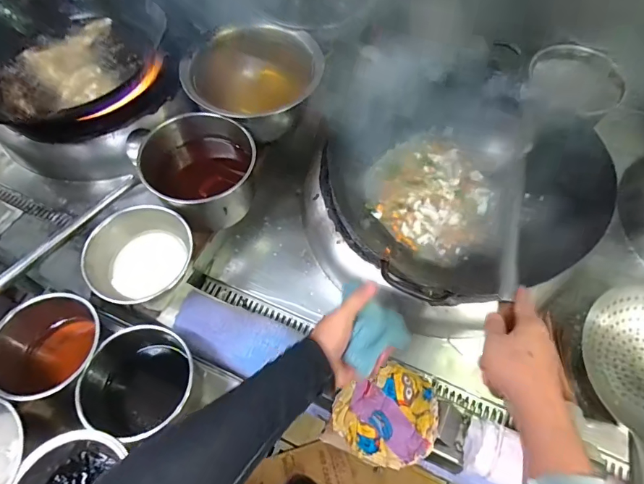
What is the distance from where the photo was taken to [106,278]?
2.303 ft

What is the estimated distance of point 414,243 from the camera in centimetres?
67.3

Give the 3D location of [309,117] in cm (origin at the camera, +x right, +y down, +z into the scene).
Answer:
(-2.7, -26.6, 86.8)

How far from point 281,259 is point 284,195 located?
15.4 cm

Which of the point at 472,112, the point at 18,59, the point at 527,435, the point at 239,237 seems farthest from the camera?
the point at 18,59

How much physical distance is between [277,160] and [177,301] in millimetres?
358

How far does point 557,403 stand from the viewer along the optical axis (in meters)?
0.36

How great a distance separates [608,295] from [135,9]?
3.931 ft

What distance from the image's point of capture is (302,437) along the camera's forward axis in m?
1.29

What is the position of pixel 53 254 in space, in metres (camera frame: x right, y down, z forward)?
(-0.489, 0.023, 0.742)

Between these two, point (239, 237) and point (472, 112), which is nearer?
point (472, 112)

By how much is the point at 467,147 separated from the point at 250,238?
455 mm

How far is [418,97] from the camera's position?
75.1 centimetres

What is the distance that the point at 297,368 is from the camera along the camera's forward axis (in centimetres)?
44.1

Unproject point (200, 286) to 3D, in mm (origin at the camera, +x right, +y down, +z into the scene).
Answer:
(-235, 86, 792)

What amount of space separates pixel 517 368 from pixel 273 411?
0.24 metres

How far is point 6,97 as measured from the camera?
87.8 cm

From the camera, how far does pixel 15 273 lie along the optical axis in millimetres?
714

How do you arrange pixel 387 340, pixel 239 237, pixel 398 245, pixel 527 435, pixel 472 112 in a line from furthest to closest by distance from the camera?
pixel 239 237
pixel 472 112
pixel 398 245
pixel 387 340
pixel 527 435

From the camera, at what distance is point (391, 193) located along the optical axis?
2.342 ft

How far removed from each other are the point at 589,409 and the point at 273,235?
639 millimetres

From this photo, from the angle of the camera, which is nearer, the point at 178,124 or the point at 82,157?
the point at 178,124

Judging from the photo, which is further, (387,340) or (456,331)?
(456,331)
